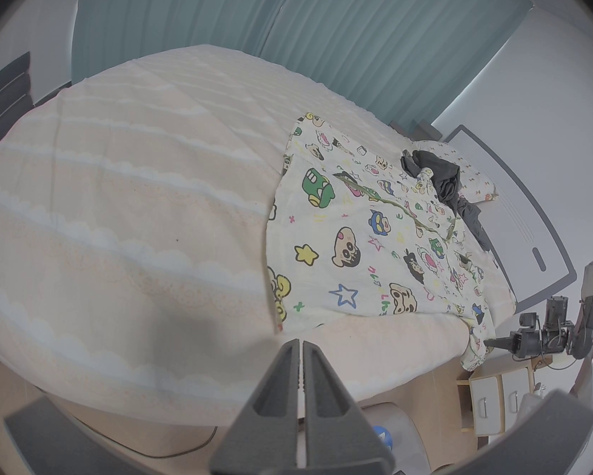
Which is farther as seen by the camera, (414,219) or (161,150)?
(414,219)

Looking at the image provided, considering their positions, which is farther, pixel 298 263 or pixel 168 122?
pixel 168 122

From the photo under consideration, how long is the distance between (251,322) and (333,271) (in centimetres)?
8.5

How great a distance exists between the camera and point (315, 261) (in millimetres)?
161

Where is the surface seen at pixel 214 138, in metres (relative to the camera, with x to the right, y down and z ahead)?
(-0.104, -0.126, 0.208)

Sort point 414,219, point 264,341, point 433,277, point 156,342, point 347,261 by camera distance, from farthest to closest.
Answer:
point 414,219 > point 433,277 > point 347,261 > point 264,341 > point 156,342

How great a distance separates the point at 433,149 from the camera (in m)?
1.13

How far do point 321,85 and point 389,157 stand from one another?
77.0cm

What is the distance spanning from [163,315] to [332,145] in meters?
0.39

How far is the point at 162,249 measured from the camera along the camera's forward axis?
0.12 m

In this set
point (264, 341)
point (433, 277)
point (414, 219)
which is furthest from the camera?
point (414, 219)

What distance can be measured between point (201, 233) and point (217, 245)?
1.7cm

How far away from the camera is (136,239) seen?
0.11 meters

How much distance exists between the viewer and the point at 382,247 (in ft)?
0.71

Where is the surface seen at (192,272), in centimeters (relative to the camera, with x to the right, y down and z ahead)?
(-7.3, 2.4, 11.7)

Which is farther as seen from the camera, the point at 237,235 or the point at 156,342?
the point at 237,235

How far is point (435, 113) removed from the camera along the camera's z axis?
1398 mm

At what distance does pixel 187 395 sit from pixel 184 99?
382mm

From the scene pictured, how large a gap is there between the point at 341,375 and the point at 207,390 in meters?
0.10

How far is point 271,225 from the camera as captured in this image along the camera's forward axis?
0.535ft

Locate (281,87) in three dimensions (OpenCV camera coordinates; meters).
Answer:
(-0.052, -0.506, 0.525)

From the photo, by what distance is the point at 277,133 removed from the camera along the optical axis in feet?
0.94

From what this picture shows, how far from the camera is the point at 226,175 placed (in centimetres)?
18.2
